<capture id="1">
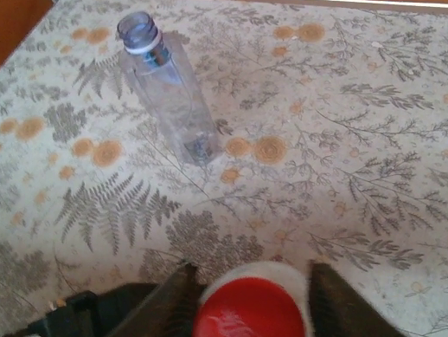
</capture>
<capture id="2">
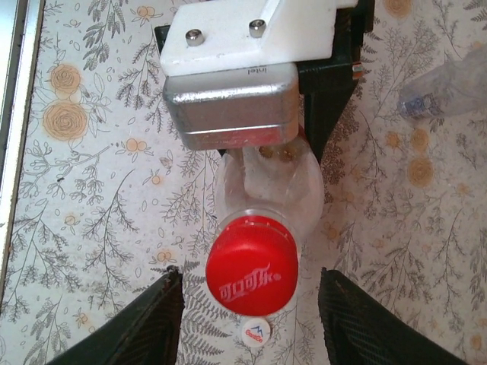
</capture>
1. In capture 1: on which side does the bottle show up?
Left.
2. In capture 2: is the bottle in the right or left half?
Right.
